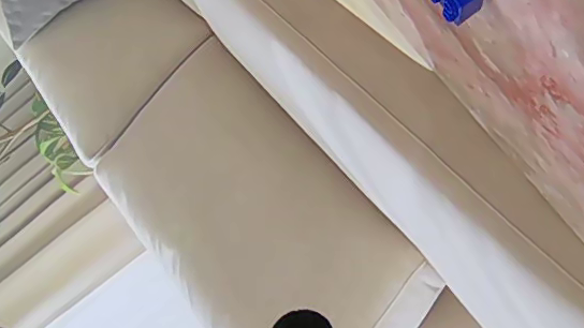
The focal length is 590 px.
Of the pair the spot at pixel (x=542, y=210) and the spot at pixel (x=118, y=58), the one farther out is the spot at pixel (x=118, y=58).
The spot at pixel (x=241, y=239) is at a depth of 62.1 cm.
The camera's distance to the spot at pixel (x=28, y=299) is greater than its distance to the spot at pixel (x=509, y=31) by 29.3 cm.
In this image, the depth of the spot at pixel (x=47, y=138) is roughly 75.2 cm.
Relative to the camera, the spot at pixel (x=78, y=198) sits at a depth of 70.4 cm.
